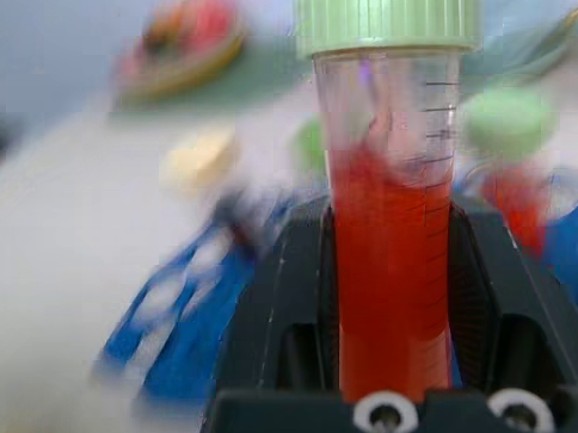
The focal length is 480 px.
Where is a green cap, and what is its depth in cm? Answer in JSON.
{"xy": [382, 7], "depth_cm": 6.9}
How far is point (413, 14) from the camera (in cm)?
7.0
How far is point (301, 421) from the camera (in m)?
0.056
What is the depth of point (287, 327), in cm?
6.4
